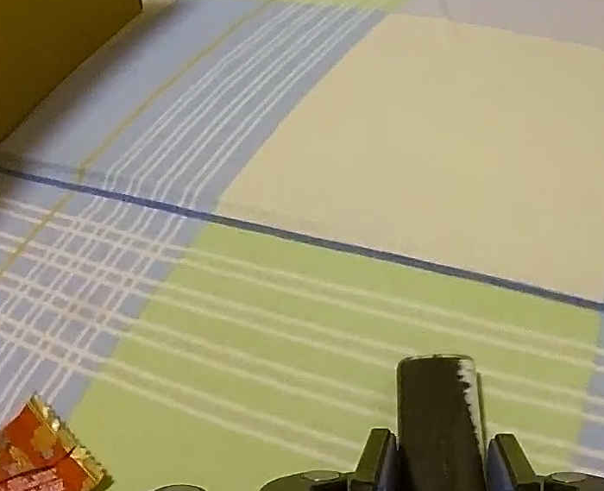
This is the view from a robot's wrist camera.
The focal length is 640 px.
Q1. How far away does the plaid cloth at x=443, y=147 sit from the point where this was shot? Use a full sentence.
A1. Relative to the camera, the plaid cloth at x=443, y=147 sits at a depth of 256 mm.

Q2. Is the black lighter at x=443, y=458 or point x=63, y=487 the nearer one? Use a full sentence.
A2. The nearer to the camera, of the black lighter at x=443, y=458 and point x=63, y=487, is the black lighter at x=443, y=458.

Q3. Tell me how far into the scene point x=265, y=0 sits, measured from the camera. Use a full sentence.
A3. As far as I can tell, point x=265, y=0 is 377 mm from the camera.

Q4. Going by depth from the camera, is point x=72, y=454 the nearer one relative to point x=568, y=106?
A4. Yes.

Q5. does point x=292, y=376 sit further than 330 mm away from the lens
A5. No.

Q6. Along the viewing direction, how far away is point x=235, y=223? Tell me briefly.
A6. The depth of point x=235, y=223 is 241 mm.

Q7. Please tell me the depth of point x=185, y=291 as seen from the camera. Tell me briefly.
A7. Along the camera's viewing axis, point x=185, y=291 is 222 mm out.

